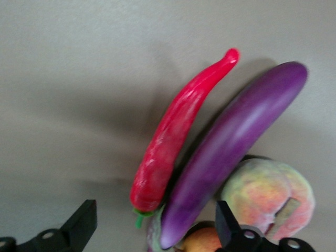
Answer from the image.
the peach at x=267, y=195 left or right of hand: right
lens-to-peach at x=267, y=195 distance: 16.3 centimeters
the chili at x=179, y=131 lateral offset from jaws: 1.8 centimeters to the right
